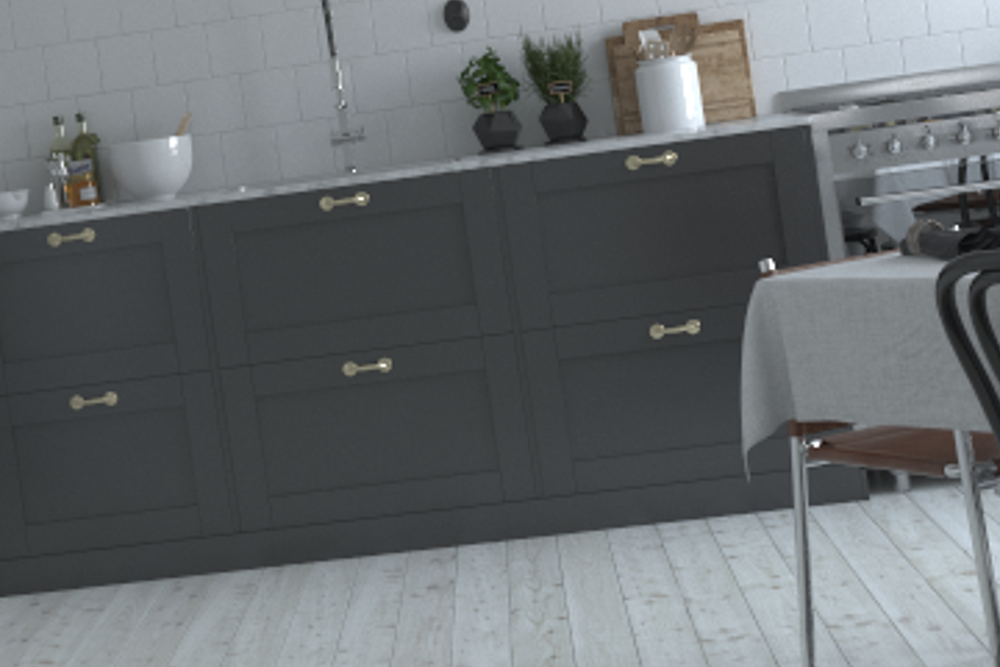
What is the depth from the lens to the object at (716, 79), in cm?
716.1
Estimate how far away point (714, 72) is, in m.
7.201
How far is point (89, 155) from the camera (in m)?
7.377
